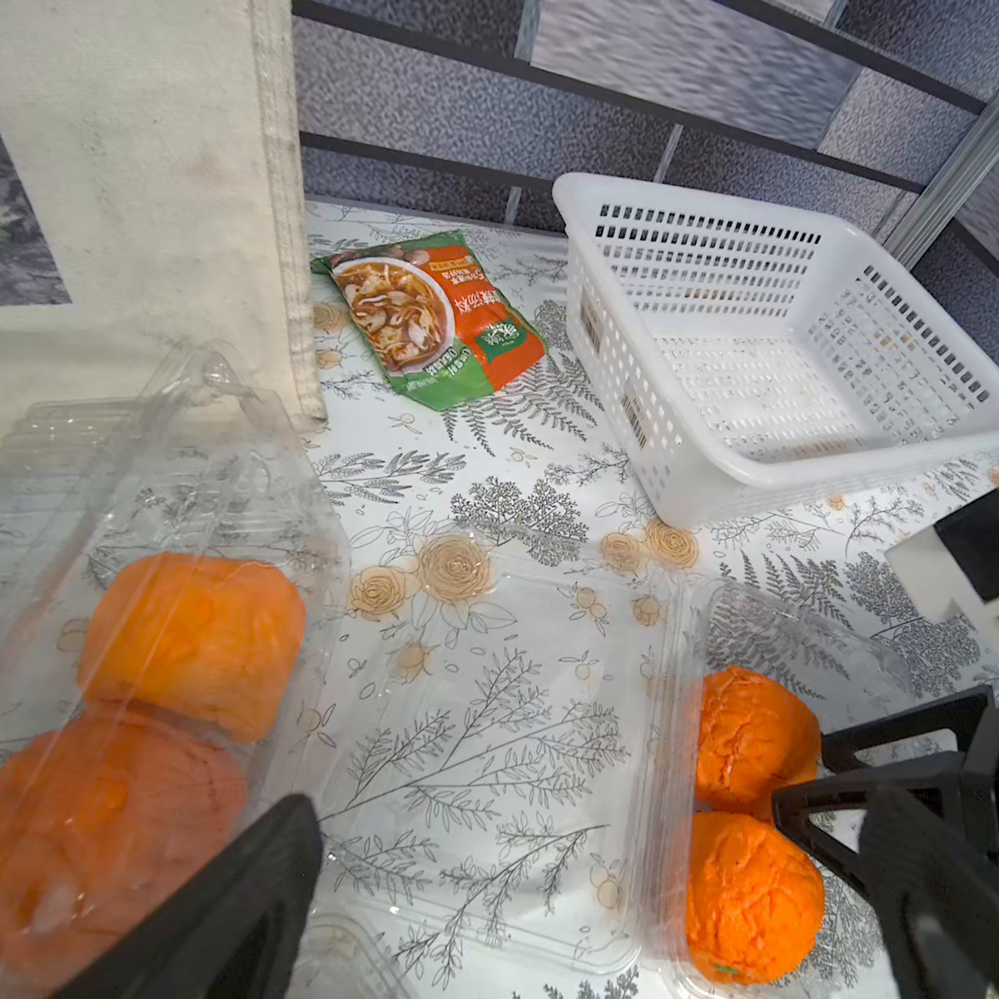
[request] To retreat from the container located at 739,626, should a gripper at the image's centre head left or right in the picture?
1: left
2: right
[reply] 1: left
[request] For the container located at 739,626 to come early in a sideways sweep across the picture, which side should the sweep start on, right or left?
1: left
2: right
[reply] 2: right
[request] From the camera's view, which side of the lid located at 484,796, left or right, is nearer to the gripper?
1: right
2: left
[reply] 1: right
